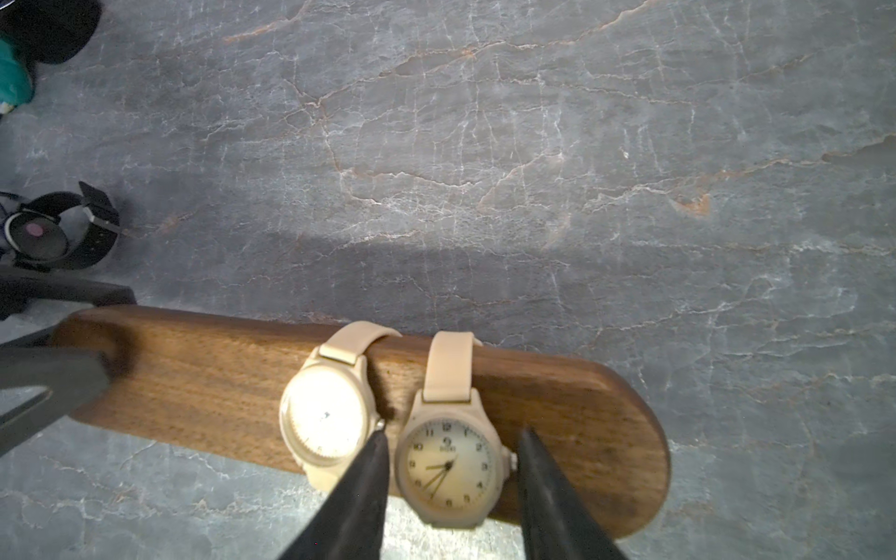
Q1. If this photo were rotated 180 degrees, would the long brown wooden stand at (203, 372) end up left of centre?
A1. No.

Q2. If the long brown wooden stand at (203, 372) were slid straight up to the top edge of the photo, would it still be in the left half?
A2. Yes.

